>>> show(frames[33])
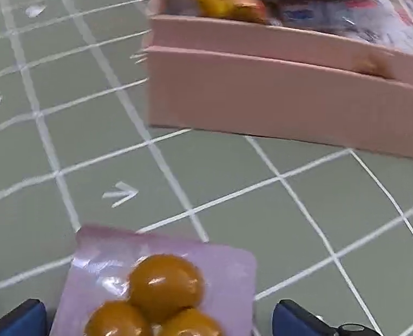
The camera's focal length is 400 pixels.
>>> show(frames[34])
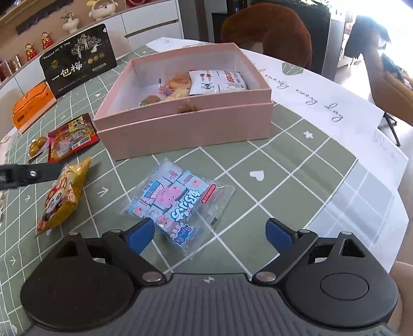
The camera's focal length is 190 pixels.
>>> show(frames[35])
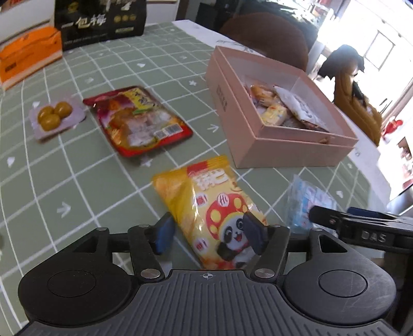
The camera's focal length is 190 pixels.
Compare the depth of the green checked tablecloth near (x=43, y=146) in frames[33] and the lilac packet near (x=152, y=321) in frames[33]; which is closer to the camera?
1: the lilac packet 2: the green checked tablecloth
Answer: 1
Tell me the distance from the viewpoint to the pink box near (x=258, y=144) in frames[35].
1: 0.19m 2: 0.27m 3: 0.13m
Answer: 1
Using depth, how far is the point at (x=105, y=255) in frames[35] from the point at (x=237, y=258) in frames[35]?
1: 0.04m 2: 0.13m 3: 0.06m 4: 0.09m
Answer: 4
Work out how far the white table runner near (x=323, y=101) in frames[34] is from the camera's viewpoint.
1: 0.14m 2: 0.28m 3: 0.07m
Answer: 2
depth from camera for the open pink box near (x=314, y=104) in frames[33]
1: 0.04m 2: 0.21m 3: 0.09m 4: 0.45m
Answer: 2
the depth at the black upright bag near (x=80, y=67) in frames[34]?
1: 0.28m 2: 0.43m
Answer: 2
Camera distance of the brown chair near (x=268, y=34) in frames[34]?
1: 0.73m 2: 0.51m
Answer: 1
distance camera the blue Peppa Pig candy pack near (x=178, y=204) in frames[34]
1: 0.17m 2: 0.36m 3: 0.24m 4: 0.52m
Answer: 1
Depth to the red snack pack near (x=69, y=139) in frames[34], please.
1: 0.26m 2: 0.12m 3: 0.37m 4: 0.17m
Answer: 1
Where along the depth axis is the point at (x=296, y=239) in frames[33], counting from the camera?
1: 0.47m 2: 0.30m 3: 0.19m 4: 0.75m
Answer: 3
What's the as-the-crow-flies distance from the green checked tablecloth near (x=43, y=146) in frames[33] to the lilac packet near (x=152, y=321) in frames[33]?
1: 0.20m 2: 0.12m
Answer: 2
